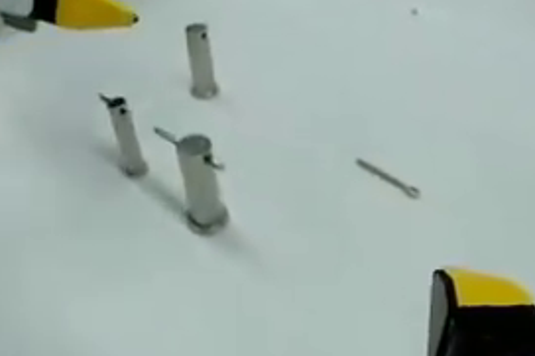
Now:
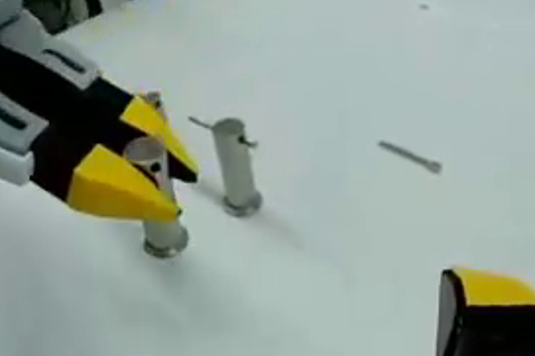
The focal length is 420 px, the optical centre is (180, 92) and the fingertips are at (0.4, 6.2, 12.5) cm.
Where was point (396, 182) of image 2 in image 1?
[370, 205]
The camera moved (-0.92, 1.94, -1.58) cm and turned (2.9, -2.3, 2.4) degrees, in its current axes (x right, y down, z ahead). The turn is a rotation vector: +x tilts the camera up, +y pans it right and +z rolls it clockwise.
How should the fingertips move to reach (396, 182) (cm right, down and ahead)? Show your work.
Same point in image 1: (370, 205)
Lens distortion: significant, but it mostly cancels in the depth
Corrected for the turn = (370, 205) rotated by (-2.9, 2.3, -2.4) degrees = (399, 222)
Disparity in y = 222 - 182 = 40 px
Pixels from centre = 222 - 92 = 130 px
Depth = (focal length * move down - pixels from centre * move ahead) / disparity = (420 * 1.94 - 130 * (-1.58)) / 40 = (814.8 - (-205.4)) / 40 = 1020.2 / 40 = 25.5 cm
Right of the camera ≈ 14.7 cm
Down from the camera ≈ 6.2 cm
Offset = (right, down, depth) - fingertips = (14.7, 6.2, 25.5) - (0.4, 6.2, 12.5) = (14.3, 0.0, 13.0) cm
Would the fingertips close on that exact spot? no
